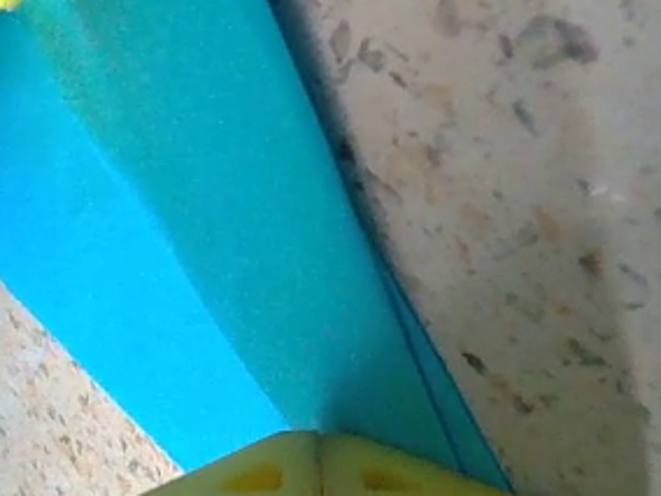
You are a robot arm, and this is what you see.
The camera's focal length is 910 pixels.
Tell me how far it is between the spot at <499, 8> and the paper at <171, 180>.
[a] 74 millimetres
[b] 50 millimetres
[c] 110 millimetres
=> [b] 50 millimetres
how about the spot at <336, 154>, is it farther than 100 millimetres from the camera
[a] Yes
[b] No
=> [b] No
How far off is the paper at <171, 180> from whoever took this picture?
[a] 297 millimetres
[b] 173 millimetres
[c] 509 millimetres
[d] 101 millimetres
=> [d] 101 millimetres
